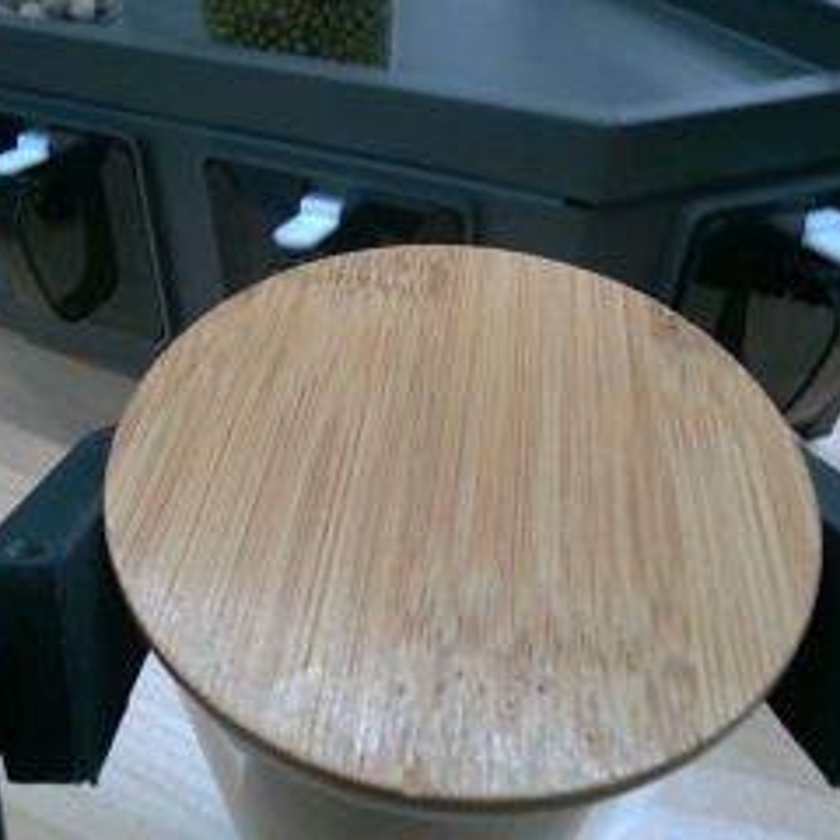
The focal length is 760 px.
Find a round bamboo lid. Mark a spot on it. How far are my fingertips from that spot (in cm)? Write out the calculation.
Where the fingertips would meet: at (418, 463), depth ≈ 11.2 cm
Round bamboo lid: at (467, 509), depth ≈ 7.2 cm
Ahead = object depth − fingertip depth = 7.2 − 11.2 = -4.0 cm
Right of the fingertips ≈ 0.1 cm
Down from the fingertips ≈ 0.2 cm
Distance = √(ahead² + right² + down²) = √((-4.0)² + 0.1² + 0.2²) = 4.0 cm
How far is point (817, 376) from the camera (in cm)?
21.0
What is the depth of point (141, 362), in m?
0.307
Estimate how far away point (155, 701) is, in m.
0.233
